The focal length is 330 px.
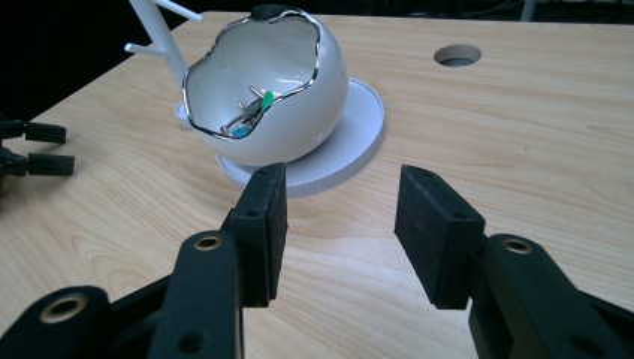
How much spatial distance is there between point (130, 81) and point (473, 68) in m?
0.496

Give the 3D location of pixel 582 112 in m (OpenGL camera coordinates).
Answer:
(0.221, 0.055, -0.268)

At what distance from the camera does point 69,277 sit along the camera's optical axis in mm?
270

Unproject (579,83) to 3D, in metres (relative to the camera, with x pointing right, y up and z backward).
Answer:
(0.239, 0.087, -0.293)

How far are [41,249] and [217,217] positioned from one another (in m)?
0.177

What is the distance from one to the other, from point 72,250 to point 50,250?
0.026 m

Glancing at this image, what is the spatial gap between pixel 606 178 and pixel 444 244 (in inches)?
8.95

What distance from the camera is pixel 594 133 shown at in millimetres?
252

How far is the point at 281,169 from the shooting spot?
106 mm

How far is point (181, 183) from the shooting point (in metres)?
0.320

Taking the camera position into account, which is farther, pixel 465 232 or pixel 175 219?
pixel 175 219

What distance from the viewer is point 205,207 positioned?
0.953 feet

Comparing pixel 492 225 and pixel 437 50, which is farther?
pixel 437 50

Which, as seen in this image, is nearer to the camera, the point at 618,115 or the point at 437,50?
the point at 618,115

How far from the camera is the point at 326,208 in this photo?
0.259 metres

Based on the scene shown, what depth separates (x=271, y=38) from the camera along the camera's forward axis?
0.293m

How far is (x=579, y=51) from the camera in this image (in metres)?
0.323
